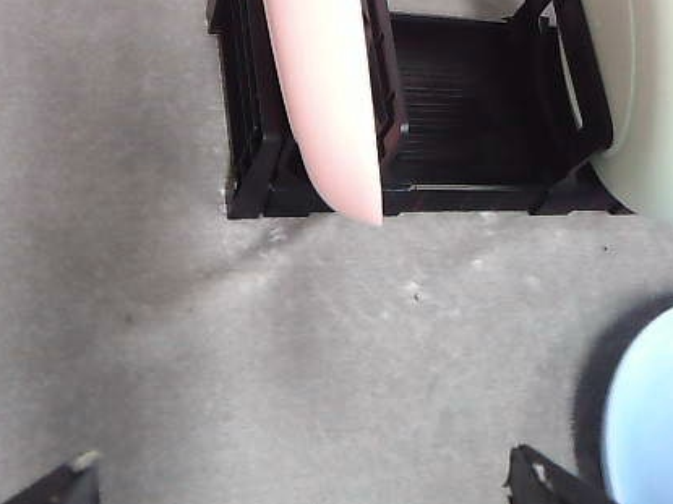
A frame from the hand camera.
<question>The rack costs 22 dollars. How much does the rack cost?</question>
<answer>The rack costs 22 dollars.</answer>
<question>Camera-to-pale green plate near (665, 52) range? Answer in a sentence.</question>
<answer>It's about 28.7 centimeters away.</answer>
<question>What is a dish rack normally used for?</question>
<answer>It is normally used to hold dishes upright while they dry or are stored.</answer>
<question>What's the camera's distance to the black dish rack near (472, 86)? Tell me briefly.</question>
<answer>43.3 centimeters from the camera.</answer>
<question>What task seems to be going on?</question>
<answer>The gripper seems to be putting plates into a rack or taking them out.</answer>
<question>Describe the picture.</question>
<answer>A black rack stands on a grey surface with a pink plate and a pale green plate at it, while a light blue round item sits at the lower right.</answer>
